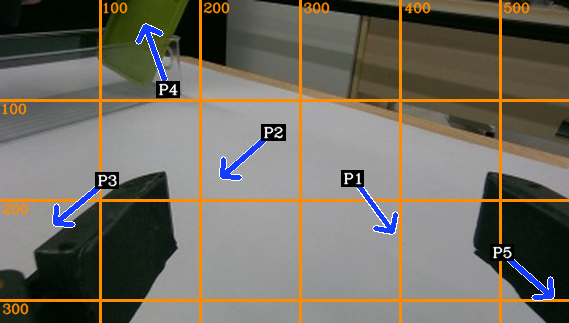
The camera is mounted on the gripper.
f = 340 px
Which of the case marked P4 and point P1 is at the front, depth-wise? Point P1.
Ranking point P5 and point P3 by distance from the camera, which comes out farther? Point P3.
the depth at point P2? 11.3 in.
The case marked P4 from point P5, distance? 18.0 in.
